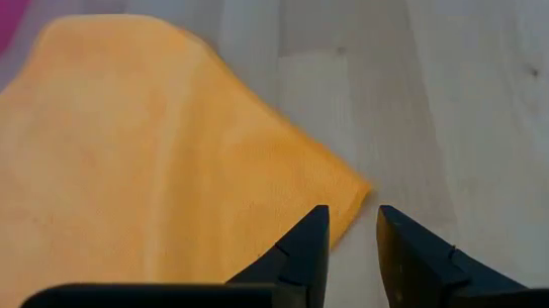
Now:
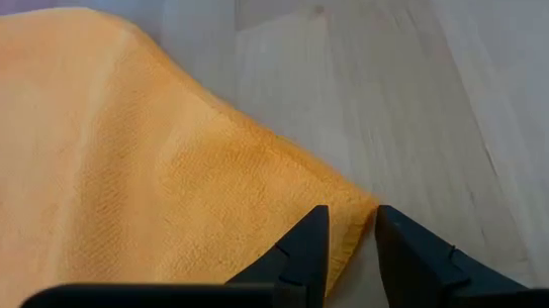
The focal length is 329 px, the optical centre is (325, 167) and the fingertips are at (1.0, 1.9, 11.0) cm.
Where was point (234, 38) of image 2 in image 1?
[278, 61]
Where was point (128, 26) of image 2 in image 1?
[196, 40]
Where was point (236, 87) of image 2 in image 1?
[279, 97]
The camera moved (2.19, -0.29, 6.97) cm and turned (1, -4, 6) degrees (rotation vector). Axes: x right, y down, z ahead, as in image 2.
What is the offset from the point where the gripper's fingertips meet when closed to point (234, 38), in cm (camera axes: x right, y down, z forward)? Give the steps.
Same point in image 1: (278, 61)
Lens distortion: small
With the camera's turn undone = (278, 61) rotated by (-1, 4, -6) degrees = (291, 72)
Parallax in x = 291 - 234 = 57 px
Pixels from centre = 291 - 325 = -34 px
Depth = (focal length × move right - pixels from centre × move ahead) / parallax = (329 × 2.19 - (-34) × 6.97) / 57 = (720.51 - (-236.98)) / 57 = 957.49 / 57 = 16.8 cm
Right of the camera = (x - centre x) × depth / focal length = (234 - 325) × 16.8 / 329 = -4.6 cm
Down from the camera = (y - centre y) × depth / focal length = (38 - 167) × 16.8 / 329 = -6.6 cm
Offset = (right, down, depth) - fingertips = (-4.6, -6.6, 16.8) - (1.0, 1.9, 11.0) = (-5.6, -8.5, 5.8) cm
Between the fingers? no
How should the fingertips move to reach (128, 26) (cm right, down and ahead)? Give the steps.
Same point in image 1: (196, 40)
Lens distortion: small
With the camera's turn undone = (196, 40) rotated by (-1, 4, -6) degrees = (211, 62)
Parallax in x = 211 - 128 = 83 px
Pixels from centre = 211 - 325 = -114 px
Depth = (focal length × move right - pixels from centre × move ahead) / parallax = (329 × 2.19 - (-114) × 6.97) / 83 = (720.51 - (-794.58)) / 83 = 1515.09 / 83 = 18.3 cm
Right of the camera ≈ -11.1 cm
Down from the camera ≈ -7.9 cm
Offset = (right, down, depth) - fingertips = (-11.1, -7.9, 18.3) - (1.0, 1.9, 11.0) = (-12.1, -9.8, 7.3) cm
Between the fingers? no
